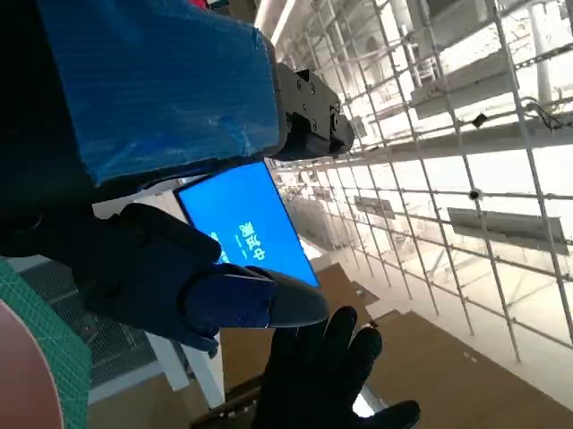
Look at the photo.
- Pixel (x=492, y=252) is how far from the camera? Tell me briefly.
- The camera is 329 cm from pixel (x=492, y=252).
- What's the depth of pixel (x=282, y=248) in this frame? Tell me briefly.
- I'd say 142 cm.
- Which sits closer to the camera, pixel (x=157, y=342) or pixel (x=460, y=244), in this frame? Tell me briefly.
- Looks like pixel (x=157, y=342).
